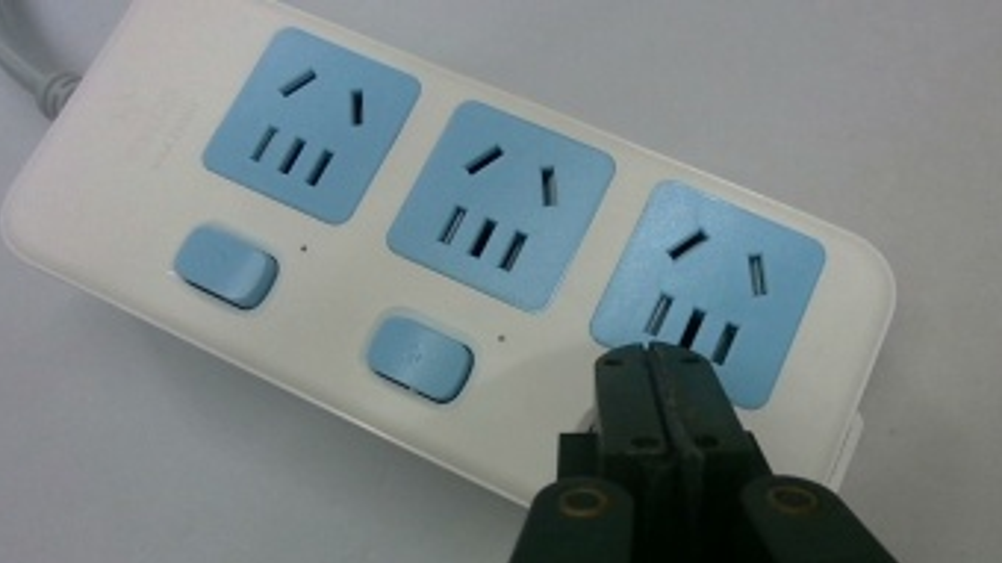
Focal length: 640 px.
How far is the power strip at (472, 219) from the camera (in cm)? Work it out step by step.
True size ≈ 6.9 cm
Edges: (385, 434), (521, 101)
Apparent size = √((521 - 385)² + (434 - 101)²) = 360 px
Depth = focal length · true size / apparent size = 640 · 6.9 / 360 = 12.3 cm
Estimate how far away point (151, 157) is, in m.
0.126
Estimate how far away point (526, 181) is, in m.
0.122
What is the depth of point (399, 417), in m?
0.114
